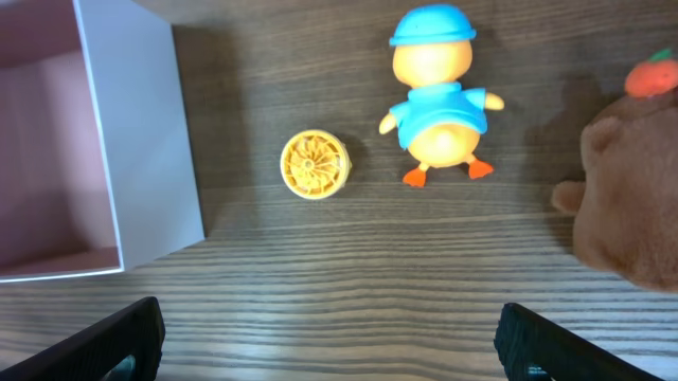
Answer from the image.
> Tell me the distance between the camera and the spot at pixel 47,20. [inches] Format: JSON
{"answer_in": 9.9}
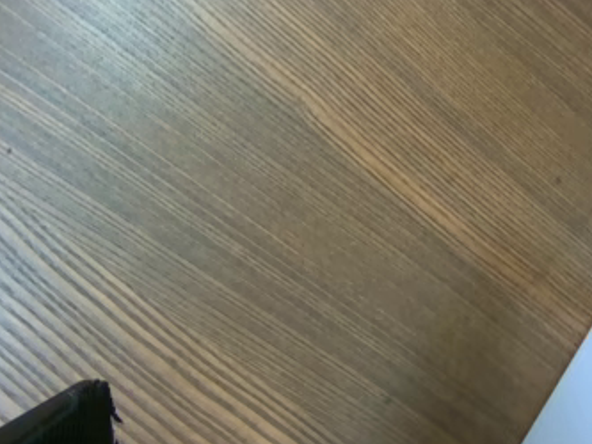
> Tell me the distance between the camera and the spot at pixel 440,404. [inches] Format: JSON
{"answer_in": 12.3}
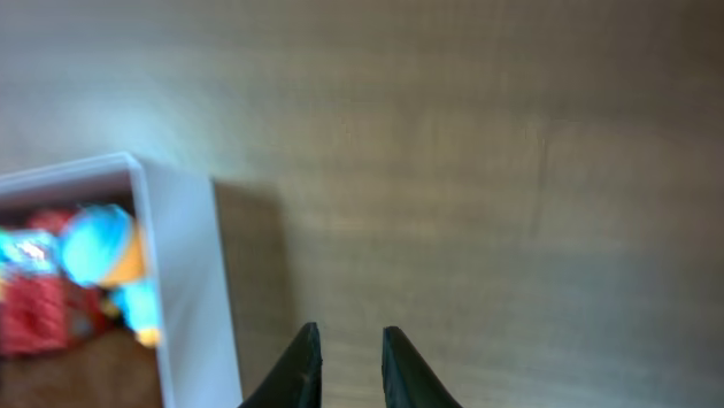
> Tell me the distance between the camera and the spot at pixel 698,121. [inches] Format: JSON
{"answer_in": 10.9}
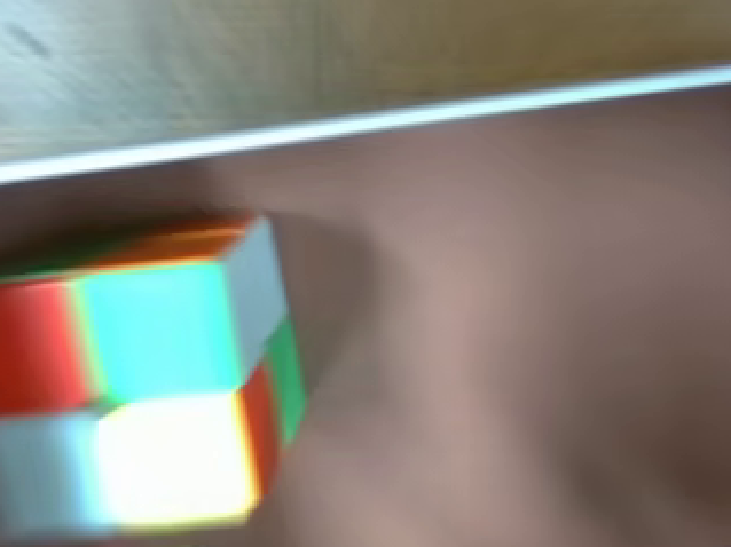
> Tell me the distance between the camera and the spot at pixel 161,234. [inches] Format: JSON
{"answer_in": 7.0}
